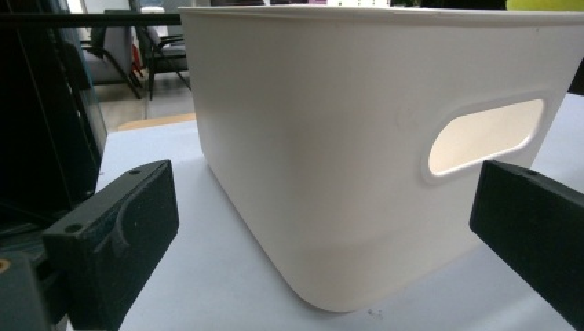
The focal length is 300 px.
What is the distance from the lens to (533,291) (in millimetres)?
190

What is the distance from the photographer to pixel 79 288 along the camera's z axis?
59 mm

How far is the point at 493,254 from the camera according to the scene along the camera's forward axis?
0.22 meters

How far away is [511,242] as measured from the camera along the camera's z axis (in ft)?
0.23

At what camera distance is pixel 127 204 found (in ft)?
0.24

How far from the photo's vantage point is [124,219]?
0.07 metres

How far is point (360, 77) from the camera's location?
0.10 m

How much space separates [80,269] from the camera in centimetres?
5.8

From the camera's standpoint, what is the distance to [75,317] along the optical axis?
0.203ft
